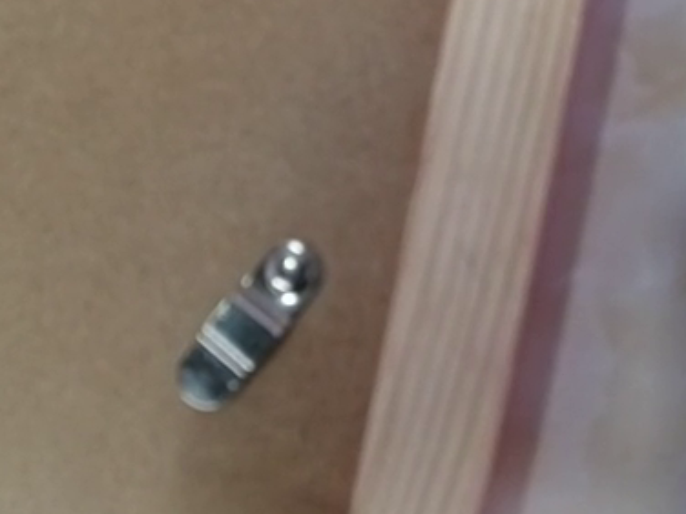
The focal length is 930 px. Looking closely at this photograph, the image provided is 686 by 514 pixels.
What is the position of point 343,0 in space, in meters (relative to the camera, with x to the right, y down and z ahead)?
(0.000, -0.033, 0.116)

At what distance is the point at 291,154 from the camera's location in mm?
119

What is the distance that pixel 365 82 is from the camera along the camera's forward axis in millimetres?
116

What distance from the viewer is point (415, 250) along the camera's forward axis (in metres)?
0.114

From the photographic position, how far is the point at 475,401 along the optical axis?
11.6cm

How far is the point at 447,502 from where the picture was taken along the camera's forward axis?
11.9 cm

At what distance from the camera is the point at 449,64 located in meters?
0.113

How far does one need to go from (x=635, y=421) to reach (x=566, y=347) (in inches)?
0.53

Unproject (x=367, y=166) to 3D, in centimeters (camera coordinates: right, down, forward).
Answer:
(0.3, -1.1, 11.6)

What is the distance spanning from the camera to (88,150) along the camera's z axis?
125 mm

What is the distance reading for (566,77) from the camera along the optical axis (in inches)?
4.45

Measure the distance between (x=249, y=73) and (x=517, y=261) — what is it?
42 mm

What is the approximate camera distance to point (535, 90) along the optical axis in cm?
11.2

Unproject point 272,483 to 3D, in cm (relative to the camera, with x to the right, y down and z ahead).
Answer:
(-0.9, 3.0, 12.2)

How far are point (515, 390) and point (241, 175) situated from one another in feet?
0.149

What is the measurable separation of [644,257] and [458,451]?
0.113 feet

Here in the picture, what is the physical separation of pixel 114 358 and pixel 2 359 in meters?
0.018

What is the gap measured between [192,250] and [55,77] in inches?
1.24
